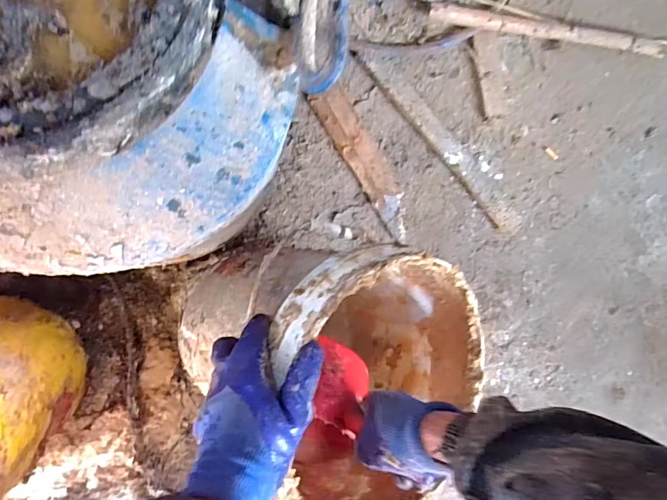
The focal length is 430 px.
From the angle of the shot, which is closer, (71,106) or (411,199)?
(71,106)

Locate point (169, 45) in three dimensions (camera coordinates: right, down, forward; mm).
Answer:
(-92, -114, 241)

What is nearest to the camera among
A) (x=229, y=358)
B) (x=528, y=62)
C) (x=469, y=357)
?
(x=229, y=358)

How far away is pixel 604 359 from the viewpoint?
92.4 centimetres

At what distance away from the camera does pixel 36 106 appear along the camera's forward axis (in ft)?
0.743

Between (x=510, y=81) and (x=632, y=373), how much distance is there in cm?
67.9

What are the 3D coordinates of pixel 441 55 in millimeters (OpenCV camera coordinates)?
(214, -384, 852)

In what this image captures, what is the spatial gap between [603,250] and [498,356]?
330mm

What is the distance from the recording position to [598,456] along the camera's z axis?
0.280m

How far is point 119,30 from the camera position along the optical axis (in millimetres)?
242

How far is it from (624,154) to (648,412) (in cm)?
57.4

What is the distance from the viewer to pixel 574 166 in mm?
928

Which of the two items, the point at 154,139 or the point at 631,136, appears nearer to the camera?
the point at 154,139

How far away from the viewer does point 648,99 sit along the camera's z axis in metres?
0.952

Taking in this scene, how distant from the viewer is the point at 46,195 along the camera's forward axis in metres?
0.289

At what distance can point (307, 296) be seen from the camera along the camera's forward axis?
411 mm

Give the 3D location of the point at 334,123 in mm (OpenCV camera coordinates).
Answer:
(2, -237, 813)

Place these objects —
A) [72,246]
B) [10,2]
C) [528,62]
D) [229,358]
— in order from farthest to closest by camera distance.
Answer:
1. [528,62]
2. [229,358]
3. [72,246]
4. [10,2]

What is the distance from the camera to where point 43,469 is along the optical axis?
0.738 m

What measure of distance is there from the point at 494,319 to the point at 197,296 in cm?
58.9

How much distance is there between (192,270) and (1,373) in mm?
322

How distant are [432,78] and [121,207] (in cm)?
71.9
